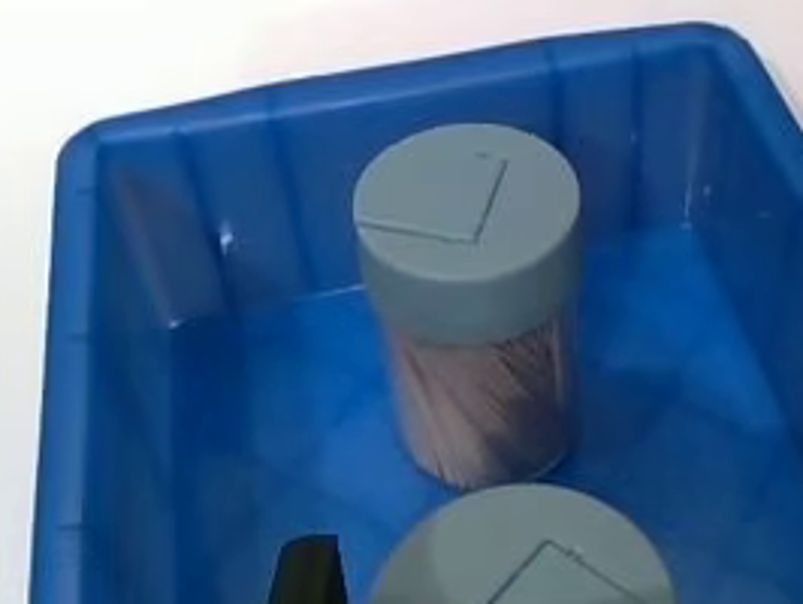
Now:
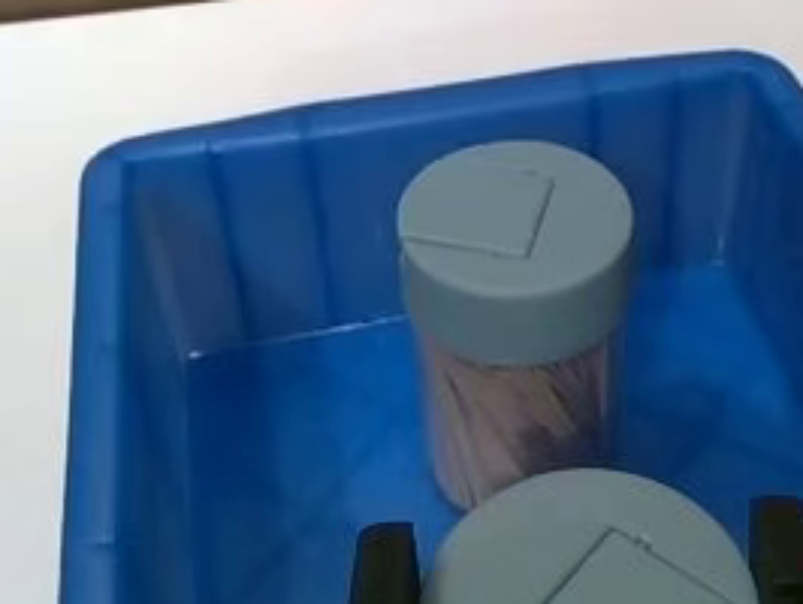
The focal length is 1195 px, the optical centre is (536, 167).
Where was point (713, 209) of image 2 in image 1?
[679, 176]
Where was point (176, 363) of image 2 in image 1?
[158, 333]
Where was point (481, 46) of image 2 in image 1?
[462, 6]
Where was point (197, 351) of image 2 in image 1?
[178, 319]
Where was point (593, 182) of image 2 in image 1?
[543, 164]
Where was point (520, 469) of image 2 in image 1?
[480, 442]
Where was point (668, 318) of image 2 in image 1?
[634, 282]
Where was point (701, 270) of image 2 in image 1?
[668, 234]
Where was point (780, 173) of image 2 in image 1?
[737, 145]
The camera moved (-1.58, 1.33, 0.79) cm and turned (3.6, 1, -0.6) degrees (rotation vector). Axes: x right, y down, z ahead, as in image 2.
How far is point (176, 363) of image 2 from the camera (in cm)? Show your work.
Match in image 1: (158, 333)
Lens distortion: small
Corrected for the turn = (158, 333) rotated by (-3.6, -1, 0.6) degrees = (129, 407)
Disparity in x = 129 − 176 = -47 px
Pixels from centre = 129 − 536 = -407 px
Depth = (focal length × move right − pixels from centre × move ahead) / disparity = (1195 × (-1.58) − (-407) × 0.79) / (-47) = (-1888.1 − (-321.53)) / (-47) = -1566.57 / (-47) = 33.3 cm
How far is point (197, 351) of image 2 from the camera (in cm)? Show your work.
Match in image 1: (178, 319)
Lens distortion: small
Corrected for the turn = (178, 319) rotated by (-3.6, -1, 0.6) degrees = (149, 393)
Disparity in x = 149 − 197 = -48 px
Pixels from centre = 149 − 536 = -387 px
Depth = (focal length × move right − pixels from centre × move ahead) / disparity = (1195 × (-1.58) − (-387) × 0.79) / (-48) = (-1888.1 − (-305.73)) / (-48) = -1582.37 / (-48) = 33.0 cm
